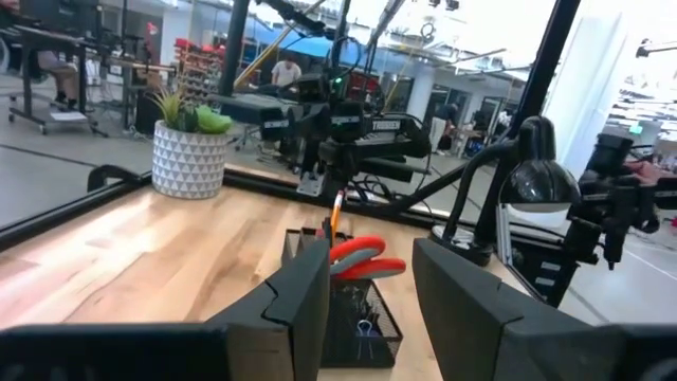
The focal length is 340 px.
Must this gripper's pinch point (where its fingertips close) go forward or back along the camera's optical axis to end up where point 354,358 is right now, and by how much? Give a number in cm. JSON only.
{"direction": "forward", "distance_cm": 19.5}

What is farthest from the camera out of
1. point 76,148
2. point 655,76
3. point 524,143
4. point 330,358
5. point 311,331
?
point 655,76

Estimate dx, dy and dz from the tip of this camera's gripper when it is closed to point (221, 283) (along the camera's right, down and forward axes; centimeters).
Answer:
(-13.6, 7.5, 24.9)

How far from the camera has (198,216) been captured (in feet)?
1.583

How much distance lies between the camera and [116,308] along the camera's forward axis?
292 mm

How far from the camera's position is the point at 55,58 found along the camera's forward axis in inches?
122.56

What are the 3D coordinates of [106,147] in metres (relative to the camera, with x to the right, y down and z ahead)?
(-1.941, -0.379, 2.799)

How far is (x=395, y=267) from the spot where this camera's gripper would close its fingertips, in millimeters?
218

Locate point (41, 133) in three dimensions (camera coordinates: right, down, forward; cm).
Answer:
(-246.1, -49.0, 278.0)

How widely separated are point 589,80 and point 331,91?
3.531 meters

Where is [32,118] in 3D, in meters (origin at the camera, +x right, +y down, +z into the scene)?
(-2.658, -0.649, 2.911)

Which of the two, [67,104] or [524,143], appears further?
[67,104]

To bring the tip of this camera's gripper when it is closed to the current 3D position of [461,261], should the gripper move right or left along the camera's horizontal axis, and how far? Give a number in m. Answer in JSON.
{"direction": "right", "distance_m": 0.020}

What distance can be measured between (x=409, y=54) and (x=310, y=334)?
175.79 inches

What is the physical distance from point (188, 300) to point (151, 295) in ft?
0.110

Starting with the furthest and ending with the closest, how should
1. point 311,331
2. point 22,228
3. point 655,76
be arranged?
point 655,76 > point 22,228 > point 311,331

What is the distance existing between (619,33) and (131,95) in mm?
4573

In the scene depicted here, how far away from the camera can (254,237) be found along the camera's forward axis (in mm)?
459

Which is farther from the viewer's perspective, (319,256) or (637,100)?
(637,100)

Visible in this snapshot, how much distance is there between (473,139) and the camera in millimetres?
4149

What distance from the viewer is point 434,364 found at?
1.045 feet

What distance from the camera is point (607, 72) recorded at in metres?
3.055

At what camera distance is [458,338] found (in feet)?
0.244

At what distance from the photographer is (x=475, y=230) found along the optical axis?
66.3 cm

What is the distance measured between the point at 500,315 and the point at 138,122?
12.712ft

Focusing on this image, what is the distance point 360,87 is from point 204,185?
0.330 metres
